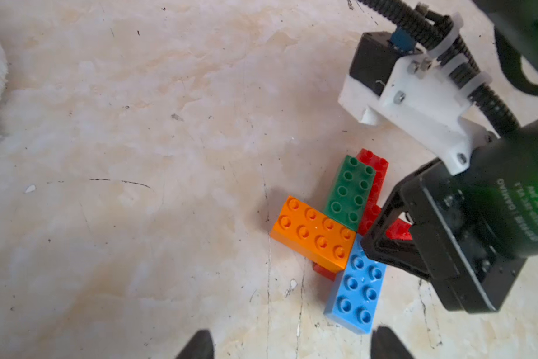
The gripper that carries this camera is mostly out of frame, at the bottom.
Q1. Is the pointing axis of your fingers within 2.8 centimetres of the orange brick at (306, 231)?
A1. No.

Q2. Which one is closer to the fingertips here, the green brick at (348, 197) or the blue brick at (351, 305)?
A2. The blue brick.

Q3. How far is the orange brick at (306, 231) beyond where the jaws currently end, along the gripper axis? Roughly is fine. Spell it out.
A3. Thirteen centimetres.

